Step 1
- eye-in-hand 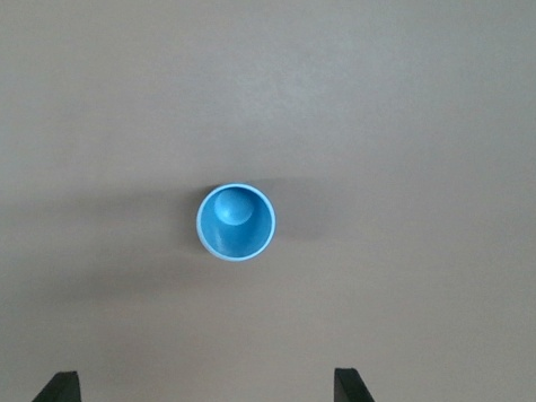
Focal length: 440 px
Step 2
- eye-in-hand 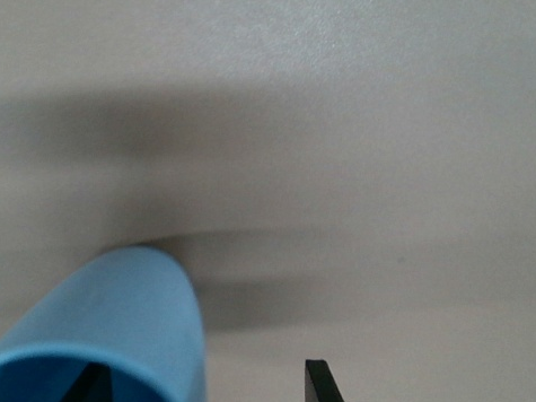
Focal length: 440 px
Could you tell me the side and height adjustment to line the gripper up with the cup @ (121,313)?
The move is 2.5 centimetres left and 3.3 centimetres up.
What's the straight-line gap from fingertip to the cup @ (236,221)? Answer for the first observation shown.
It's 38.0 centimetres.
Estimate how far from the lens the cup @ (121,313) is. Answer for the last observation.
Its depth is about 13.6 centimetres.
